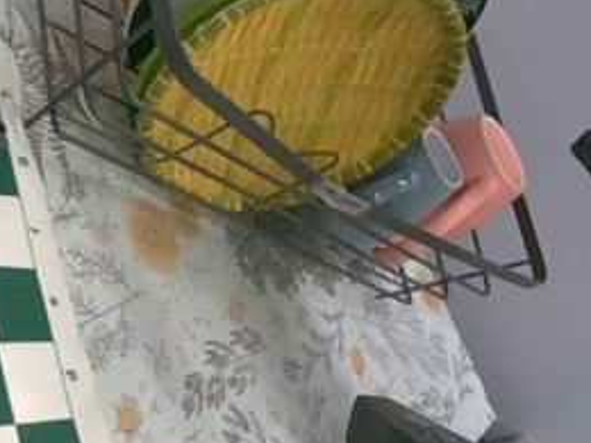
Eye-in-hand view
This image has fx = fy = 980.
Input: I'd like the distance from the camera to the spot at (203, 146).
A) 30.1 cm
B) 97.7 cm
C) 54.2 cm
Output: C
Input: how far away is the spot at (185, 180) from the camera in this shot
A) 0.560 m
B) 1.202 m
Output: A
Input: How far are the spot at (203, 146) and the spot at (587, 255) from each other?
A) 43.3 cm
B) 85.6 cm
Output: A
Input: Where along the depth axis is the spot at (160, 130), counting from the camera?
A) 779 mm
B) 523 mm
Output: B
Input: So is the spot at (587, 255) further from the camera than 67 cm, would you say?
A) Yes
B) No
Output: A
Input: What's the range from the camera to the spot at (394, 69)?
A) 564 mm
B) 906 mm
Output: A
